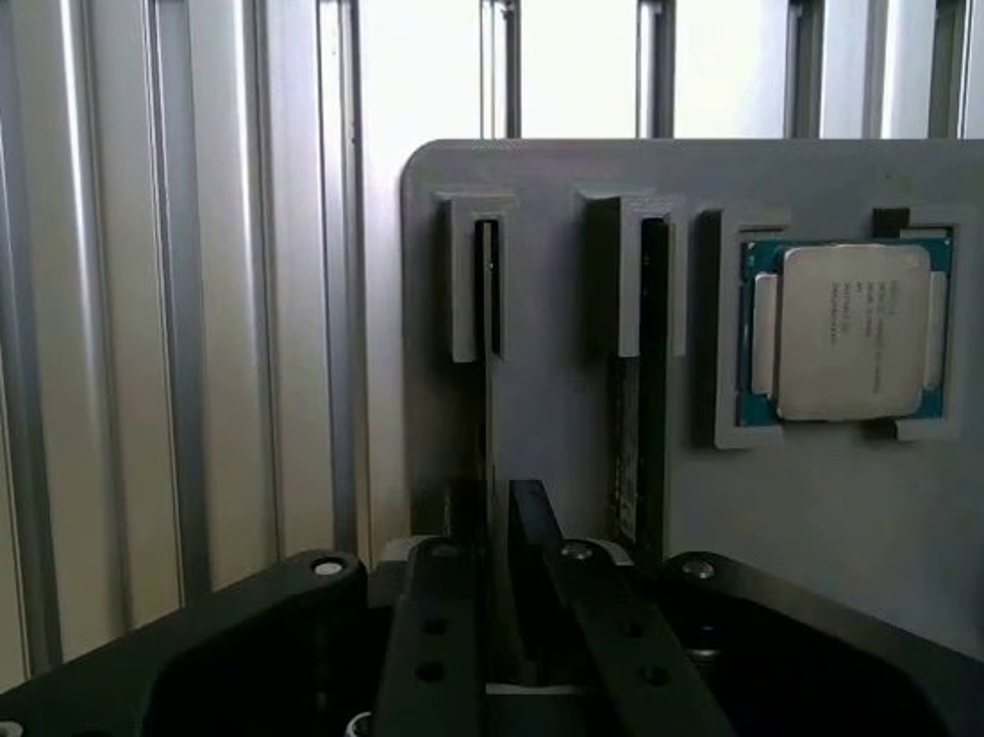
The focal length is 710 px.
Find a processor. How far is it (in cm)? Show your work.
Location: (847, 332)
Opposite edges: (843, 240), (845, 419)
Span in the image = sqrt((845 - 843)^2 + (419 - 240)^2) = 179 px
Actual span ≈ 4.3 cm
Distance from the camera = focal length * actual span / span in the image = 710 * 4.3 / 179 = 17.1 cm
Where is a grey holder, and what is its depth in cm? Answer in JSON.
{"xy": [800, 541], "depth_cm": 18.7}
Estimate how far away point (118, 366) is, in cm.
17.5
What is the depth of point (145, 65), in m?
0.169
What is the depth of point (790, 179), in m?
0.177
